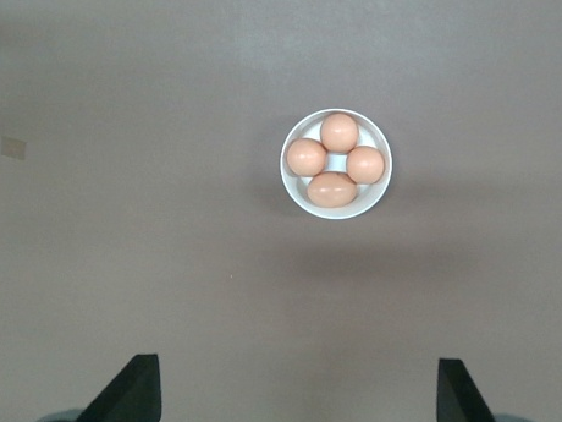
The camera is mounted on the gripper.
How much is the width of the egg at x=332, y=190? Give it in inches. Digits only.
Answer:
1.5
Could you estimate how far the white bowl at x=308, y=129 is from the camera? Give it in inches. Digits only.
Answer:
20.7
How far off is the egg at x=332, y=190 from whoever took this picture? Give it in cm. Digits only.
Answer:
51.5
